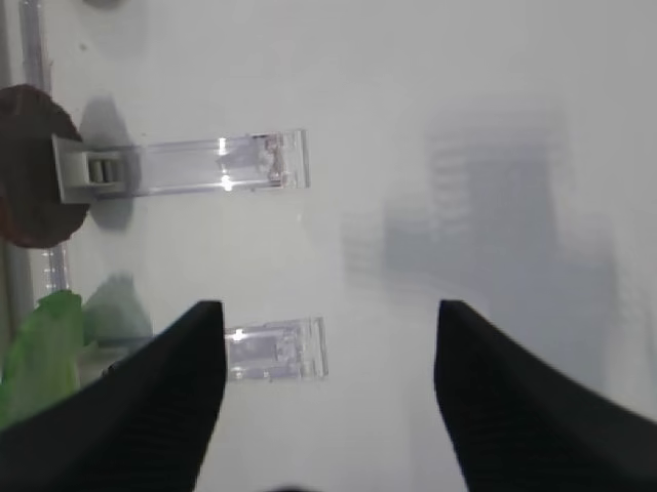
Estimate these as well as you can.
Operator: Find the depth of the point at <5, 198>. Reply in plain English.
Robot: 243 mm from the camera.
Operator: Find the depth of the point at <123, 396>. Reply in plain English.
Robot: 77 mm from the camera.
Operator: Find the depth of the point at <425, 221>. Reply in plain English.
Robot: 321 mm from the camera.
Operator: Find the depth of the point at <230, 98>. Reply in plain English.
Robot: 323 mm from the camera.
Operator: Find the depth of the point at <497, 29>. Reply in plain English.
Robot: 312 mm from the camera.
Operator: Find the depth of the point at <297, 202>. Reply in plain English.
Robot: 325 mm from the camera.
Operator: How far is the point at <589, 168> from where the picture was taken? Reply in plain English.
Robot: About 314 mm.
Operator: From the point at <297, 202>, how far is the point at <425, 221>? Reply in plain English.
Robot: Best guess: 84 mm.
